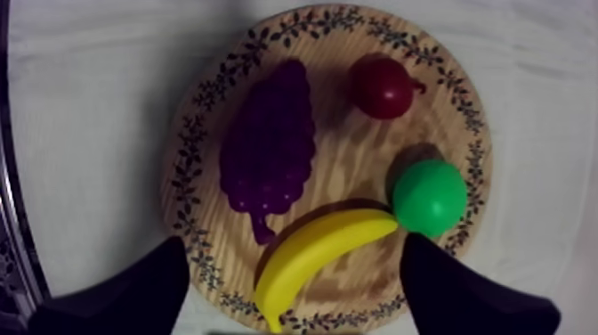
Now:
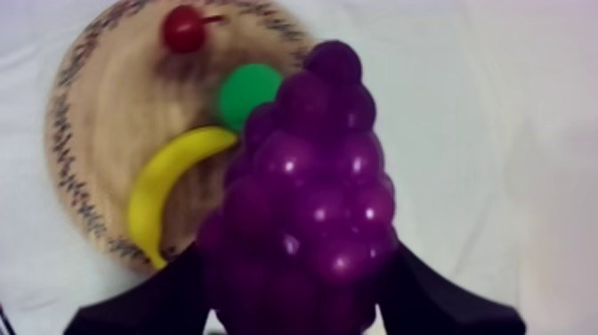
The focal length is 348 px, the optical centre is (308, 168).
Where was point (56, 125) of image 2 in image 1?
[181, 153]
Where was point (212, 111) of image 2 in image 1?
[377, 186]
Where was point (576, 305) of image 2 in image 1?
out of view
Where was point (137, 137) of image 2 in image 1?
hidden
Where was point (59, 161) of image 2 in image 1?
[176, 199]
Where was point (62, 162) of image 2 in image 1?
[182, 202]
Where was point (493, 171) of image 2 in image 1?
[556, 273]
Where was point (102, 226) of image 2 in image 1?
[218, 280]
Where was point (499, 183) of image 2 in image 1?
[555, 283]
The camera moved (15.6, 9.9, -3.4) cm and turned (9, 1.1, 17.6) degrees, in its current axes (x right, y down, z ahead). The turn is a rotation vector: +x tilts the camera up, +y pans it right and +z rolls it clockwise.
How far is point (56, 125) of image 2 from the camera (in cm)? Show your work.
Same point in image 1: (181, 153)
Lens distortion: too large to triangulate
Estimated depth ≈ 27.3 cm
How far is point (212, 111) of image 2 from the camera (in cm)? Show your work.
Same point in image 1: (377, 186)
Lens distortion: small
Without the rotation = (377, 186) rotated by (-9, -1.1, -17.6) degrees = (382, 219)
Parallax in x = 382 - 212 = 170 px
Pixels from centre = 382 - 308 = 74 px
Depth = (focal length · move right - pixels from centre · move ahead) / parallax = (348 · 15.6 - 74 · (-3.4)) / 170 = (5428.8 - (-251.6)) / 170 = 5680.4 / 170 = 33.4 cm
